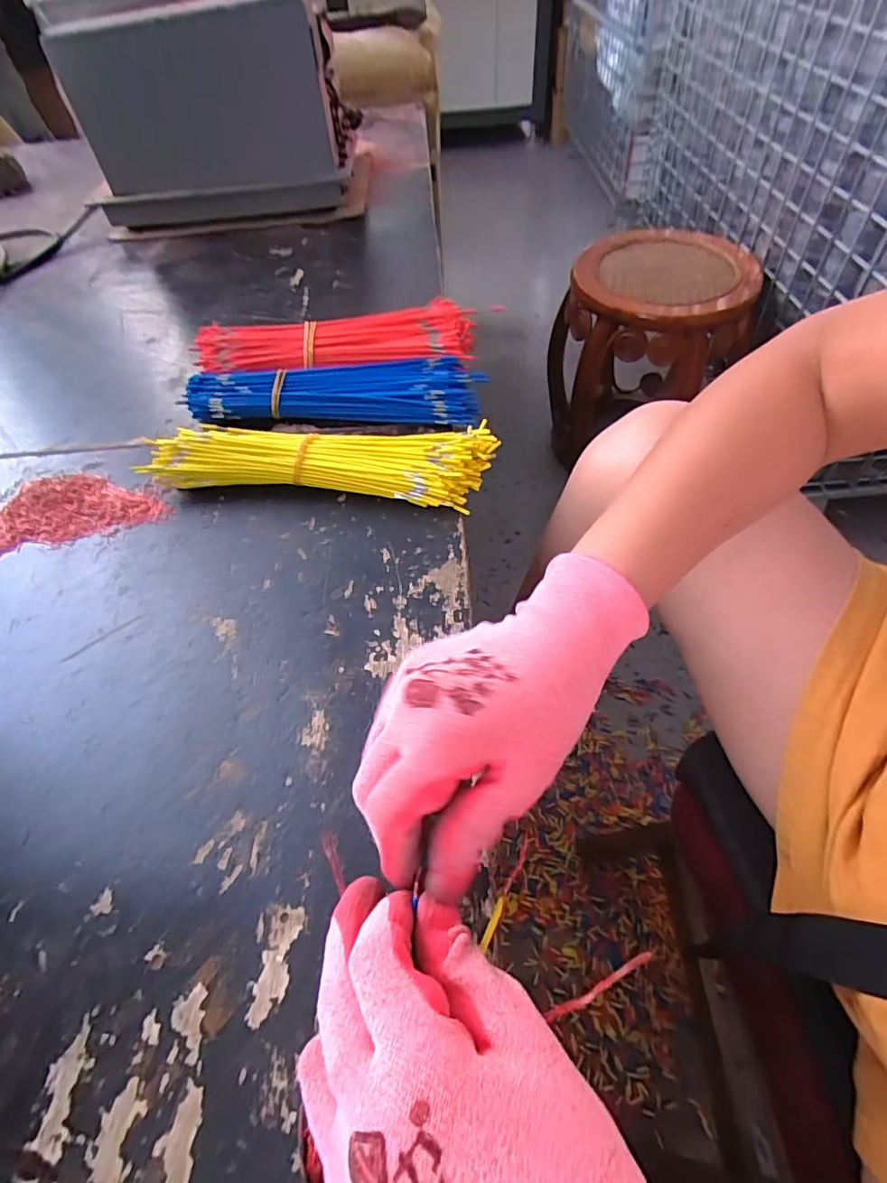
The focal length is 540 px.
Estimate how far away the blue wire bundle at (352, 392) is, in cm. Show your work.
Opposite edges: (184, 392), (475, 392)
Physical size ≈ 25.8 cm
Size in the image = 475 − 184 = 291 px
Distance from the camera = focal length × physical size ÷ size in the image = 540 × 25.8 ÷ 291 = 47.9 cm
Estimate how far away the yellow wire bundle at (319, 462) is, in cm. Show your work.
Opposite edges: (138, 469), (494, 459)
Physical size ≈ 28.1 cm
Size in the image = √((494 − 138)² + (469 − 459)²) = 356 px
Distance from the camera = focal length × physical size ÷ size in the image = 540 × 28.1 ÷ 356 = 42.6 cm
